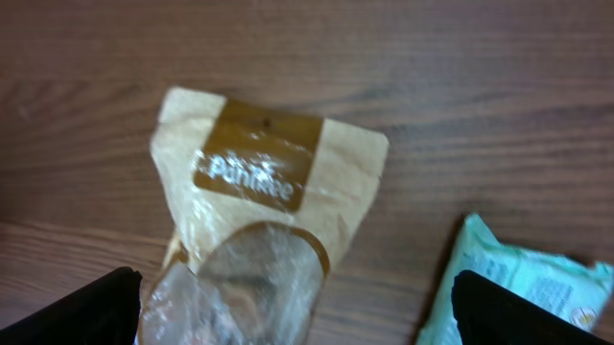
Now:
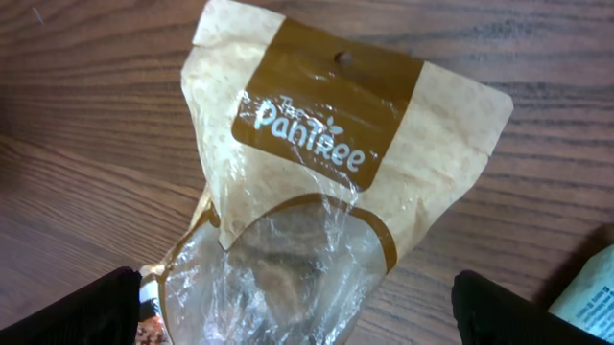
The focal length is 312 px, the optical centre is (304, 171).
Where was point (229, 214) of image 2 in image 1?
[196, 243]
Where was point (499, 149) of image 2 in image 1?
[386, 172]
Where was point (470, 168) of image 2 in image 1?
[368, 186]
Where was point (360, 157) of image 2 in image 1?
[289, 189]
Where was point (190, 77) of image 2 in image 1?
[159, 146]
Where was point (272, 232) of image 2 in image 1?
[231, 255]
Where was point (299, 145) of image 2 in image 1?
[245, 185]
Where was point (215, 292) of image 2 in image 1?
[188, 314]
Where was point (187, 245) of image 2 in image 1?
[161, 285]
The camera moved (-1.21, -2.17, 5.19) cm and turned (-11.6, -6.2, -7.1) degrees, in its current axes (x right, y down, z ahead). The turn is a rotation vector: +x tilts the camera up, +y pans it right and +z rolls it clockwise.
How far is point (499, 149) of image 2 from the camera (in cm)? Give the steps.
Same point in image 1: (386, 172)
Lens distortion: small
Corrected for the turn = (386, 172) rotated by (11.6, 6.2, 7.1) degrees = (428, 120)
Shift in x = 428 - 499 = -71 px
Pixels from centre = 428 - 304 = 124 px
Depth = (focal length * move right - pixels from centre * move ahead) / shift = (312 * (-1.21) - 124 * 5.19) / (-71) = (-377.52 - 643.56) / (-71) = -1021.08 / (-71) = 14.4 cm
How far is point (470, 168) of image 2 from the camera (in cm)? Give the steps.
Same point in image 1: (368, 186)
Lens distortion: small
Corrected for the turn = (368, 186) rotated by (11.6, 6.2, 7.1) degrees = (406, 132)
Shift in x = 406 - 470 = -64 px
Pixels from centre = 406 - 304 = 102 px
Depth = (focal length * move right - pixels from centre * move ahead) / shift = (312 * (-1.21) - 102 * 5.19) / (-64) = (-377.52 - 529.38) / (-64) = -906.9 / (-64) = 14.2 cm
